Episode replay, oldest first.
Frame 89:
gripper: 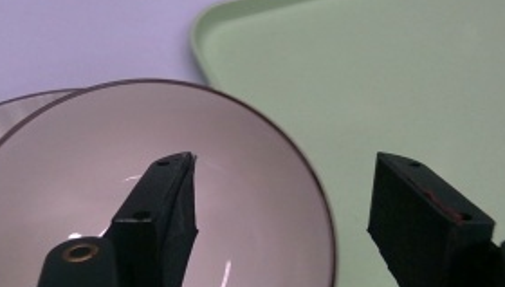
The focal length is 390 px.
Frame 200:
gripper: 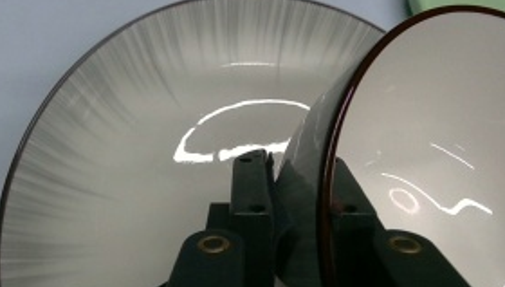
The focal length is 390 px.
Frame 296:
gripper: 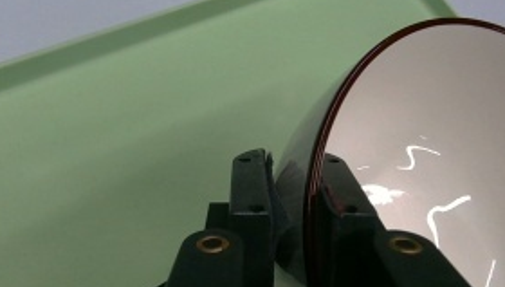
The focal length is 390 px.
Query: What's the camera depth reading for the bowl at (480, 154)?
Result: 17.0 cm.
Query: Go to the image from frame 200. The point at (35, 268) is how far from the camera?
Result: 11.6 cm.
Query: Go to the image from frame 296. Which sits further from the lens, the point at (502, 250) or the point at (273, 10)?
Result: The point at (273, 10).
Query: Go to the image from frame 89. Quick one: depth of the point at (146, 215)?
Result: 7.5 cm.
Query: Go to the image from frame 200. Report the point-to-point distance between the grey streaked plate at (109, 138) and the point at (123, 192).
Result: 2.0 cm.
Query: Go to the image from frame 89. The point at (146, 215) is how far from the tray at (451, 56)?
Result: 26.9 cm.
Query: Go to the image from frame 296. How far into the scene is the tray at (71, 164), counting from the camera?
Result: 18.0 cm.
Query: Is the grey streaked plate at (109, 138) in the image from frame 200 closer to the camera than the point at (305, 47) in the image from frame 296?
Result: Yep.
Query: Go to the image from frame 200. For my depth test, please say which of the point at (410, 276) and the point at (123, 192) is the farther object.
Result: The point at (123, 192).
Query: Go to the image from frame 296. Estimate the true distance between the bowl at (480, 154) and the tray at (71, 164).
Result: 18.4 cm.
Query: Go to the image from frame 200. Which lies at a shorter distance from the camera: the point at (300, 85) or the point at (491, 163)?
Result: The point at (491, 163).
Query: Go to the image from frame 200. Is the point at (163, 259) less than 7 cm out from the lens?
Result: Nope.
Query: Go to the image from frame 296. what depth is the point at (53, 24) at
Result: 21.0 cm.
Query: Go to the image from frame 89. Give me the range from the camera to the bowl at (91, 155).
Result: 15.0 cm.
